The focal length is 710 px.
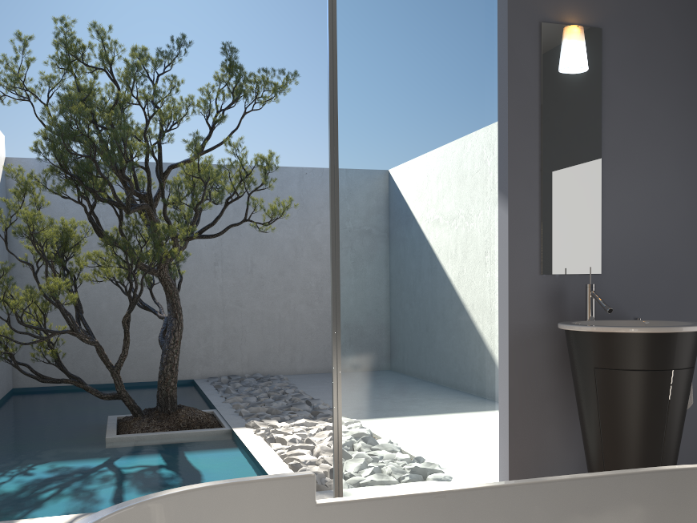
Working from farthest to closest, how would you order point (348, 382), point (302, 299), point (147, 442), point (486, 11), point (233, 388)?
point (302, 299) → point (233, 388) → point (147, 442) → point (486, 11) → point (348, 382)

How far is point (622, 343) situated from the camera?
3.09 m

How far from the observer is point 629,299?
383cm

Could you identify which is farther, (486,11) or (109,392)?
(109,392)

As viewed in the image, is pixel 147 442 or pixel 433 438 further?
pixel 147 442

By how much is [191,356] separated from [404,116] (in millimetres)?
6127

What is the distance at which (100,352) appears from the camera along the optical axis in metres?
5.83

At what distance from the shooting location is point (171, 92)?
5.43 m

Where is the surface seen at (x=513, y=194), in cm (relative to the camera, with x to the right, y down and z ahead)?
(83, -34, 364)

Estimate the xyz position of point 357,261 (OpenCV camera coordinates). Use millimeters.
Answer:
(45, 1, 3496)

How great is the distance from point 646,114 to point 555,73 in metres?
0.59

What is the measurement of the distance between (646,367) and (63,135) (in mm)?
3765

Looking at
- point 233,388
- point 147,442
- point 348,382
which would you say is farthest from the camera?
point 233,388

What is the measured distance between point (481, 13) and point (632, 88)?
2.96 ft

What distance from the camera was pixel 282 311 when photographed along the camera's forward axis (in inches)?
368

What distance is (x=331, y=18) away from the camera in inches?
137

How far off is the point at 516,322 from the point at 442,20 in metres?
1.56

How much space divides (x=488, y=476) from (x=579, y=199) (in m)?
1.52

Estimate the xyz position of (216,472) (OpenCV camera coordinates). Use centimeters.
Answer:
(-87, 139, 455)

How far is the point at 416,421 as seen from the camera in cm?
356

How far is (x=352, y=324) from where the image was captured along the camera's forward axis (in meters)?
3.48

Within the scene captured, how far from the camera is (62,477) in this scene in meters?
4.45

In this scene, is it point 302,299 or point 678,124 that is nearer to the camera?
point 678,124
